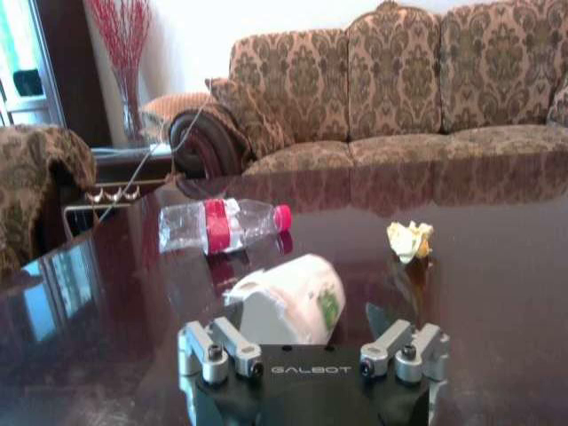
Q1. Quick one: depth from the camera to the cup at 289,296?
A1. The depth is 0.19 m.

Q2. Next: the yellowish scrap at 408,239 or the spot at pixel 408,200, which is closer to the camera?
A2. That's the yellowish scrap at 408,239.

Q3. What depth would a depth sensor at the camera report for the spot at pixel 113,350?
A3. Depth: 0.26 m.

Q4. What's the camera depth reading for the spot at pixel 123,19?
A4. Looks like 2.08 m.

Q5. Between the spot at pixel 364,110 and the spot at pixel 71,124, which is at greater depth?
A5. The more distant is the spot at pixel 71,124.

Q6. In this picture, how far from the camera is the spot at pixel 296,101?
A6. It's about 1.74 m away.

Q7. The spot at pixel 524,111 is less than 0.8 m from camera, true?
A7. nope

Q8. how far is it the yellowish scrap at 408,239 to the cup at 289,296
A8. About 0.20 m.

